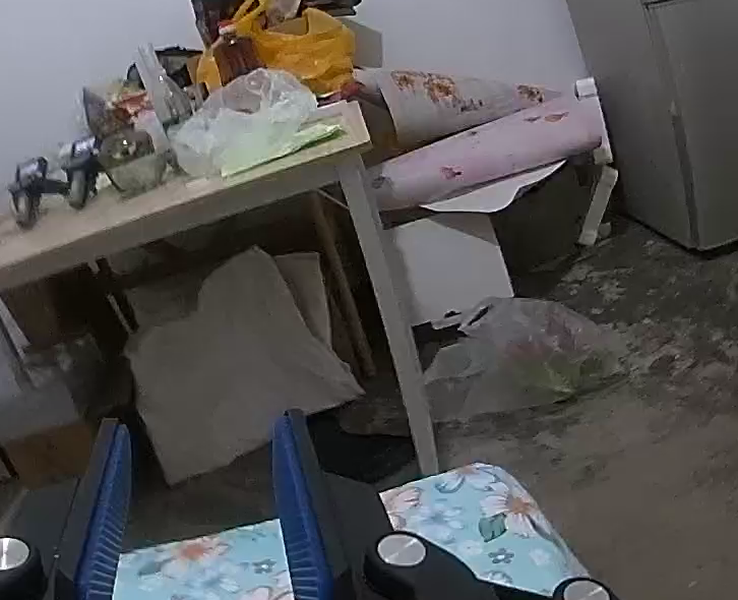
how far between the spot at pixel (x=464, y=6) and the spot at pixel (x=561, y=316)
A: 1.9 ft
B: 3.9 ft
B: 3.9 ft
Range to the spot at pixel (x=21, y=155)?
A: 3.3 ft
B: 6.9 ft
C: 1.5 ft
B: 6.9 ft
Which is the closer of the two, the spot at pixel (x=561, y=316) or the spot at pixel (x=173, y=547)?
A: the spot at pixel (x=561, y=316)
B: the spot at pixel (x=173, y=547)
B: the spot at pixel (x=173, y=547)
In the actual world, the spot at pixel (x=273, y=242) is how far from the spot at pixel (x=375, y=423)?
A: 1.9 ft
B: 4.0 ft
C: 0.9 ft
A: 1.9 ft
Taking the spot at pixel (x=611, y=418) as the closer one, how much farther is the spot at pixel (x=464, y=6)?
A: 2.3 ft
B: 3.5 ft
A: 2.3 ft
What's the z-distance of the spot at pixel (x=273, y=242) from the camera?
A: 5.7 ft
B: 2.8 ft
A: 5.7 ft
